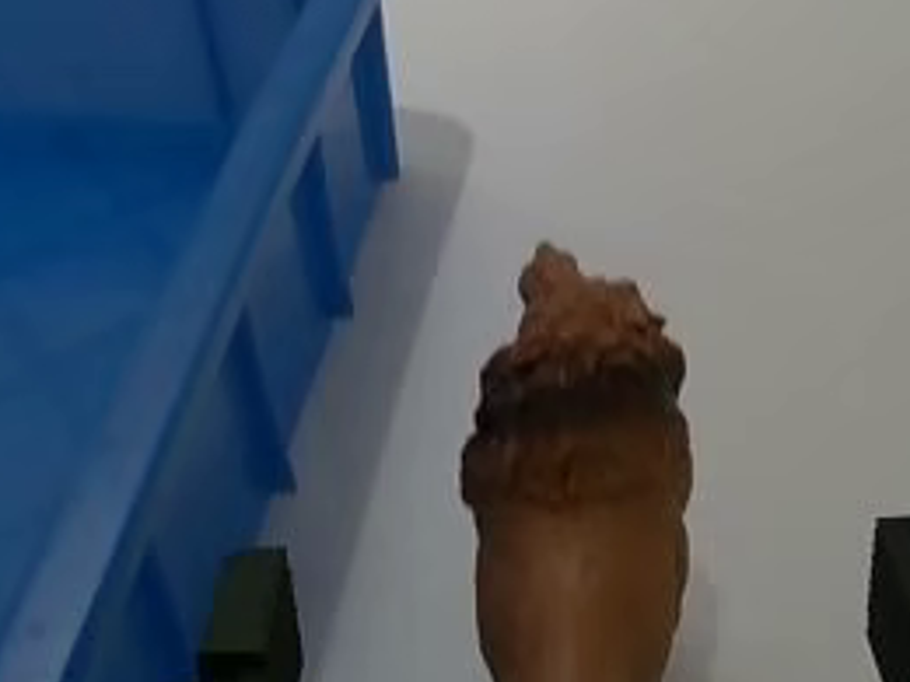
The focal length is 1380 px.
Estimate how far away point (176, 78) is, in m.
0.334
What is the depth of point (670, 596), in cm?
19.5
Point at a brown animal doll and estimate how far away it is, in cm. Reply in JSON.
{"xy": [575, 554], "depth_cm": 18.7}
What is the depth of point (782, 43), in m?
0.375
